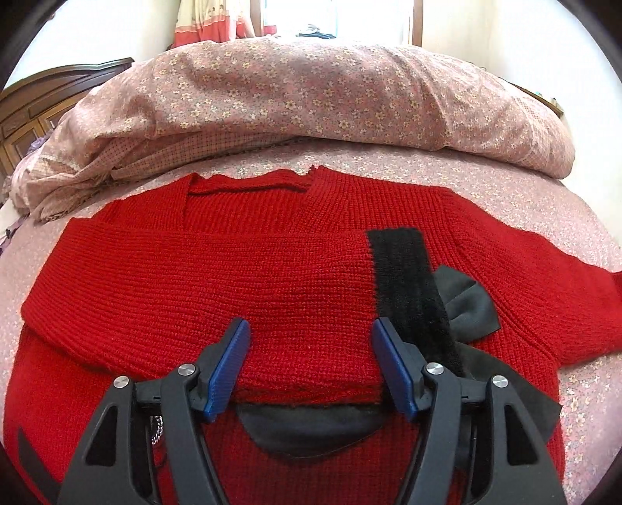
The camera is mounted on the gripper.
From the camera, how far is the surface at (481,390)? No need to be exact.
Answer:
Its depth is about 6 centimetres.
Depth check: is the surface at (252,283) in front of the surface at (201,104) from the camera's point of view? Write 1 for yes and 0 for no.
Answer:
1
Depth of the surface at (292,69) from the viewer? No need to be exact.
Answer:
It's roughly 21 centimetres from the lens.
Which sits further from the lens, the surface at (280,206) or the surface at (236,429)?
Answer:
The surface at (280,206) is the more distant one.
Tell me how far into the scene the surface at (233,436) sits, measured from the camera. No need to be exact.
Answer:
About 8 centimetres.
